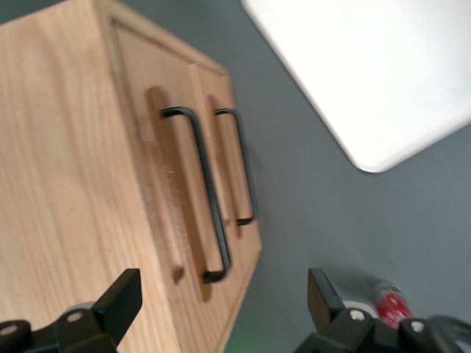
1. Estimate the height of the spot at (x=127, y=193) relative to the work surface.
33.6 cm
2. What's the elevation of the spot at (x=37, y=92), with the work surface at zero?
33.2 cm
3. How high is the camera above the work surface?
51.2 cm
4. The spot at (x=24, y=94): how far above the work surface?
33.2 cm
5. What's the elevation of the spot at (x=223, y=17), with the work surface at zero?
0.0 cm
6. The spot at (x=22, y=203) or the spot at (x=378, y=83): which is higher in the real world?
The spot at (x=22, y=203)
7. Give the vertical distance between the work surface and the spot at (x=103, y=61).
33.4 cm
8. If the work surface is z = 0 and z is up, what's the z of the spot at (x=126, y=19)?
29.5 cm
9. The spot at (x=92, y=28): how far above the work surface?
33.3 cm
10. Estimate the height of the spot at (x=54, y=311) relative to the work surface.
33.5 cm
